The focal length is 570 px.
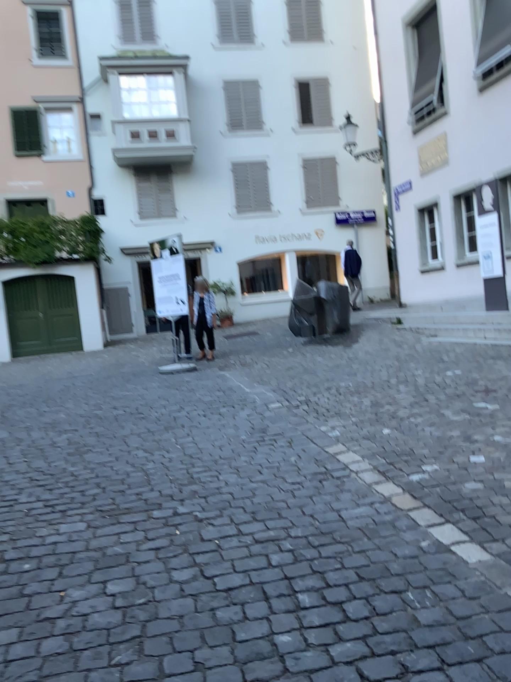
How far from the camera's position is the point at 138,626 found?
2158 millimetres

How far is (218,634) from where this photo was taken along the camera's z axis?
6.83 ft

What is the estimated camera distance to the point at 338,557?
8.38ft

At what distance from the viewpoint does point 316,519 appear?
9.72 ft

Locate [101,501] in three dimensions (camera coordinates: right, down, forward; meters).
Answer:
(-0.94, 1.03, 3.48)

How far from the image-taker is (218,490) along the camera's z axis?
351cm

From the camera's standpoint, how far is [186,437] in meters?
4.78

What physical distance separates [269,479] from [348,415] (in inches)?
58.3

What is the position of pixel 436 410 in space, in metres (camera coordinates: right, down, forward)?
(1.50, 0.63, 4.66)

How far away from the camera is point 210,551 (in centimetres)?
270

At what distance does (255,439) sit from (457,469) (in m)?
1.66

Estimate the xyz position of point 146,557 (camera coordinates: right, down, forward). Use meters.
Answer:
(-0.51, 1.06, 2.70)

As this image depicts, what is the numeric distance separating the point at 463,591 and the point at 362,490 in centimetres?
110

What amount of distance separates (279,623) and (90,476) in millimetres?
2215

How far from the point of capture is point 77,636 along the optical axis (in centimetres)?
213

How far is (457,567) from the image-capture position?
2.38 metres

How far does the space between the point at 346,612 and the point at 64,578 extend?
4.20 feet
